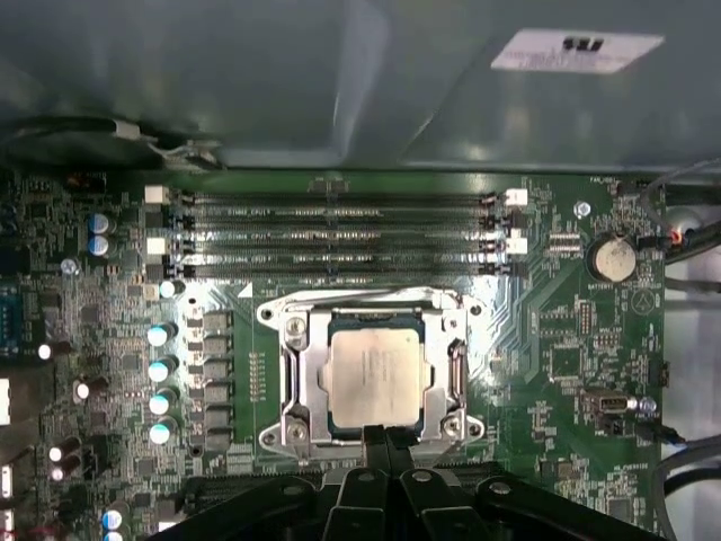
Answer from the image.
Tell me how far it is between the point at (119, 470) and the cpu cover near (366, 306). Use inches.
I'd say 5.1 in.
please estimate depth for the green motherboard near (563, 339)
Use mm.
211 mm.
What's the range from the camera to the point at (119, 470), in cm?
19.2 cm from the camera.
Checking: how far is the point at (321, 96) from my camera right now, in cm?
The point at (321, 96) sits about 12.2 cm away.
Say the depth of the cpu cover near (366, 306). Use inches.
I'd estimate 7.7 in.
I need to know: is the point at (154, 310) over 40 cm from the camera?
no
